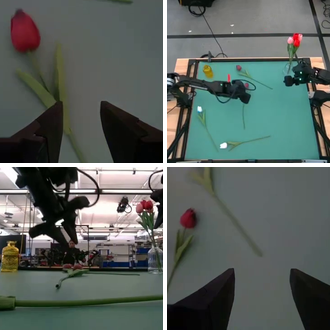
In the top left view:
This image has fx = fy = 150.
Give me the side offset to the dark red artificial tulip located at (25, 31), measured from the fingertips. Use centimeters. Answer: 6.1 centimeters to the left
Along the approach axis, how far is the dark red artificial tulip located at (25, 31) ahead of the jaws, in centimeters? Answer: 8.1 centimeters
